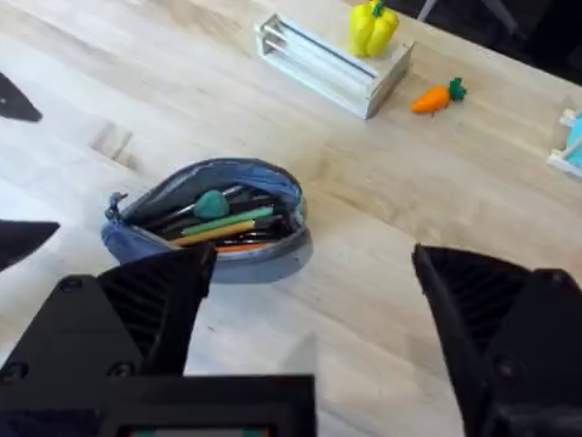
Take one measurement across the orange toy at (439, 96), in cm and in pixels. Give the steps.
Real size ≈ 7.4 cm
Opposite edges: (411, 109), (461, 87)
Size in the image = √((461 - 411)² + (109 - 87)²) = 55 px
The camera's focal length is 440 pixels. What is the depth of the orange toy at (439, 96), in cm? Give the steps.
Depth = focal length · real size / size in the image = 440 · 7.4 / 55 = 59.2 cm
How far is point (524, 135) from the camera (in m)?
0.604
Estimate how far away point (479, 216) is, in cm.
56.4
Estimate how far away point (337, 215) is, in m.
0.565
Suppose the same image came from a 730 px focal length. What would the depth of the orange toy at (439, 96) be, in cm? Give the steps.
Depth = focal length · real size / size in the image = 730 · 7.4 / 55 = 98.2 cm
